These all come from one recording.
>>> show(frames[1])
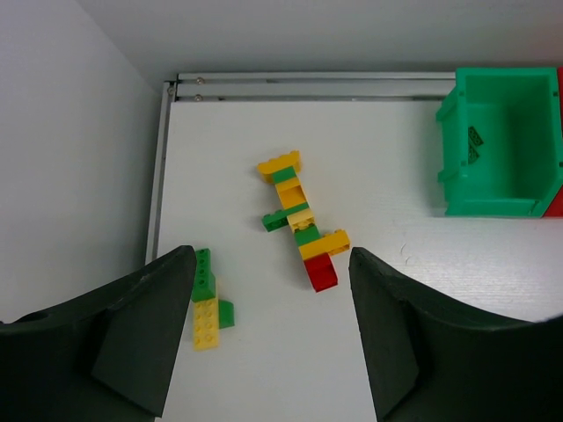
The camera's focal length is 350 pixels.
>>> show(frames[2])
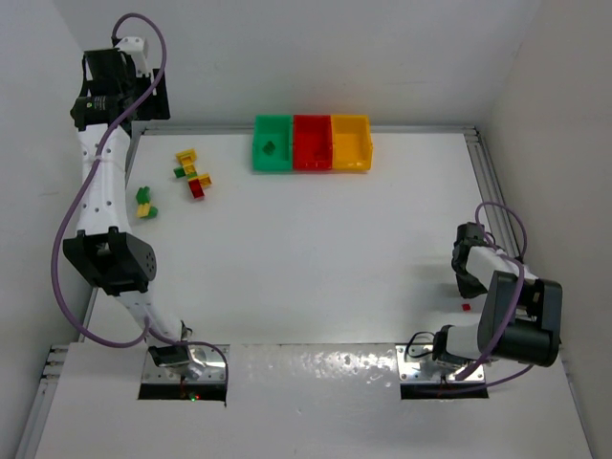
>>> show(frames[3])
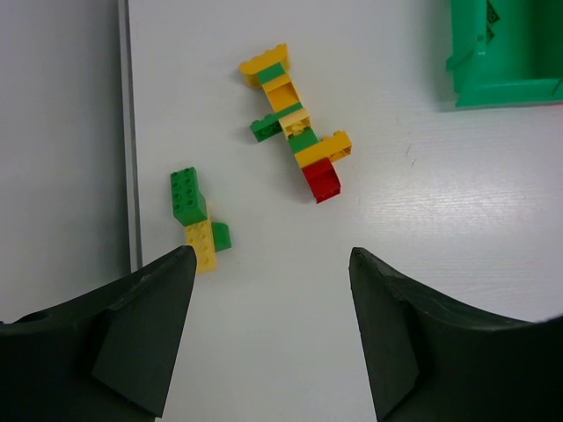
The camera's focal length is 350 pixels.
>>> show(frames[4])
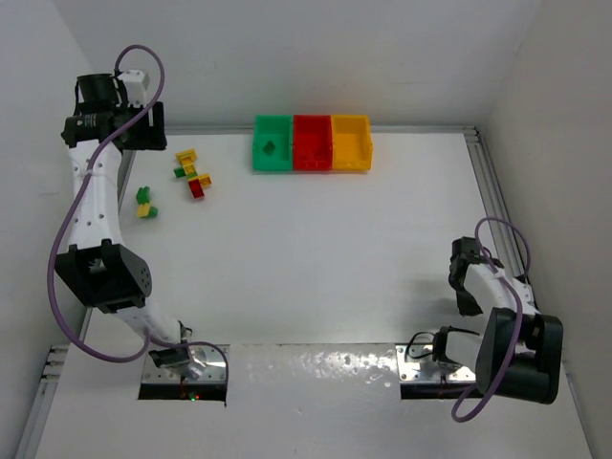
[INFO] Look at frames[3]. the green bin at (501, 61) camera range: 16.4 inches.
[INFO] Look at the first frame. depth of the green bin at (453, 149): 17.1 inches.
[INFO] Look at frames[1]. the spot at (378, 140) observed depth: 19.6 inches.
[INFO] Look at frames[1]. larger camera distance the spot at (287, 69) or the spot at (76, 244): The spot at (287, 69).
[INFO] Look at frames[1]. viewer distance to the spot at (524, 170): 17.8 inches.
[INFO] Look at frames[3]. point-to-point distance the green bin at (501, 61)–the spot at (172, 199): 17.0 inches.
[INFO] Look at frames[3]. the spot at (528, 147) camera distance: 16.5 inches.
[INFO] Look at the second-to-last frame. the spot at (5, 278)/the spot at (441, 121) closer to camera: The spot at (5, 278).
